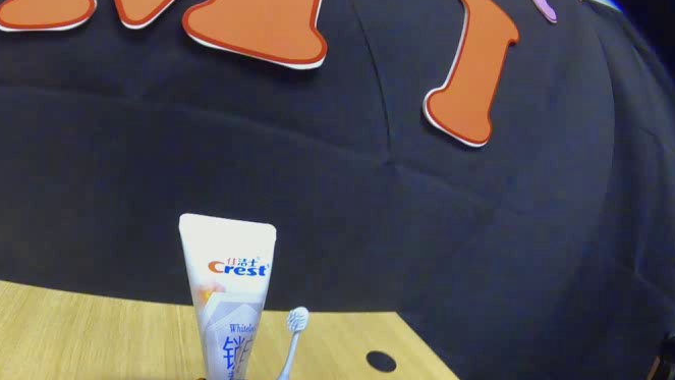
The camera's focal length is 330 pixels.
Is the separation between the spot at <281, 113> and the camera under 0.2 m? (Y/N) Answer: N
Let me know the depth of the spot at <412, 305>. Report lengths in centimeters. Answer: Depth: 65.9 cm.
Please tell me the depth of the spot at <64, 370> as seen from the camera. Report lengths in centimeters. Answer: The spot at <64, 370> sits about 21.2 cm away.
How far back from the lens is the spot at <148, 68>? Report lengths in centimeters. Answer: It's 27.4 cm away.
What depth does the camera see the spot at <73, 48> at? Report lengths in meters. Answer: Depth: 0.224 m.
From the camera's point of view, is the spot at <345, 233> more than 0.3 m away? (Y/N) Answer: Y
